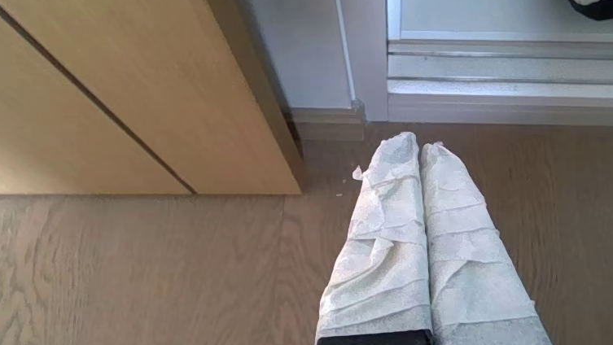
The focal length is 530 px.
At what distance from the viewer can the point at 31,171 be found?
73.9 cm

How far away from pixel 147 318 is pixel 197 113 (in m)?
0.357

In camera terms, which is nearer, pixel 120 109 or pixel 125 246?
pixel 120 109

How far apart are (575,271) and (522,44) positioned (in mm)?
337

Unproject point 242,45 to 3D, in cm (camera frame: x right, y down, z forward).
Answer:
(-5.4, -11.0, 47.1)

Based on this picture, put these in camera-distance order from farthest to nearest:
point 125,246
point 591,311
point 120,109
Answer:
point 125,246
point 591,311
point 120,109

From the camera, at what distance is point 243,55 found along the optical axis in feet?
1.565

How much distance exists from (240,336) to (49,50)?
443 millimetres

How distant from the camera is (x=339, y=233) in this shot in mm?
765

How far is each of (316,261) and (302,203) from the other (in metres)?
0.091

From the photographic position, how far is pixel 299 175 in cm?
75.2

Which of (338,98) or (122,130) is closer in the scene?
(122,130)

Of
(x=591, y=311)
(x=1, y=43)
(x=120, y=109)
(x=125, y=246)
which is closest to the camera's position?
(x=1, y=43)

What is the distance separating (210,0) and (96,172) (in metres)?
0.413

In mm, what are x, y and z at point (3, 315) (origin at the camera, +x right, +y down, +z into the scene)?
(-429, 204, 801)

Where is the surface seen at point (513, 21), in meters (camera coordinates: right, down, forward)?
(0.310, -0.227, 0.768)

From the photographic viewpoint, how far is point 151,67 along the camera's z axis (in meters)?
0.476

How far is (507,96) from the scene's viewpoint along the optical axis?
0.736m

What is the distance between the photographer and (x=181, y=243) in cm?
79.7

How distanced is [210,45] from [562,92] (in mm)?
523

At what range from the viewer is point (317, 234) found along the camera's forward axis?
0.772 metres

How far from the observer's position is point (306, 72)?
0.682m

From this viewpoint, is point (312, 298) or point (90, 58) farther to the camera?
point (312, 298)
